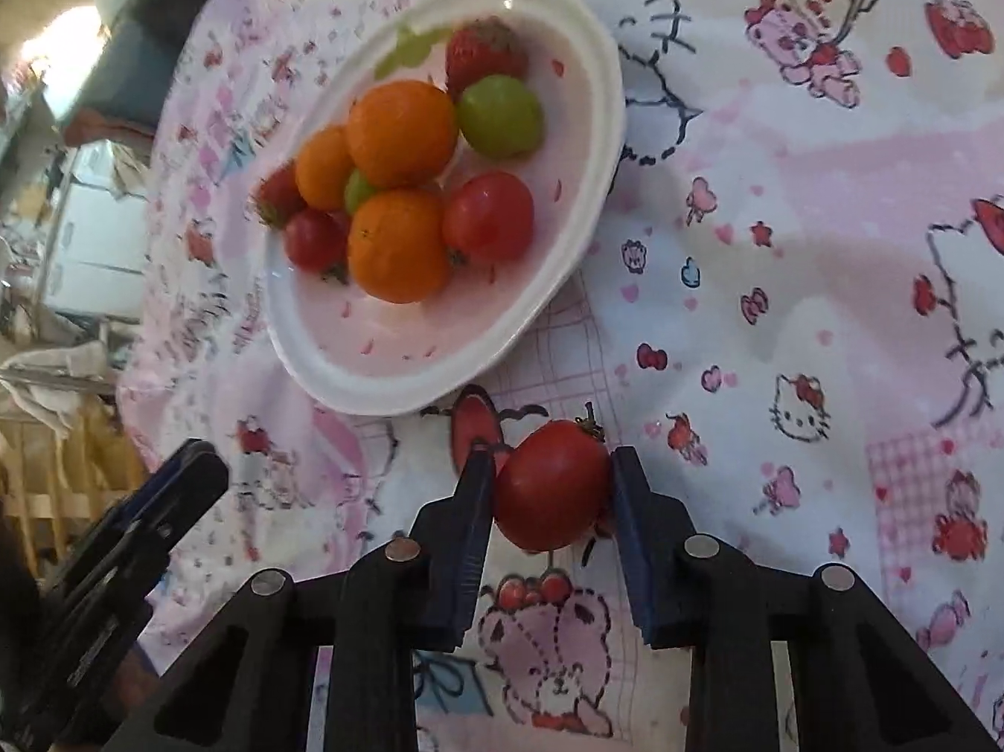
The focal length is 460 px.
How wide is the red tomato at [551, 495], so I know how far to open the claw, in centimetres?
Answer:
3.0 centimetres
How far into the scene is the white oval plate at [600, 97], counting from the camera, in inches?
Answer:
5.1 inches
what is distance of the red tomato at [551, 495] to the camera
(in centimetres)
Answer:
11.1 centimetres
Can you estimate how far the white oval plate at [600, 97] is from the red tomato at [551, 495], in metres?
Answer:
0.119 metres
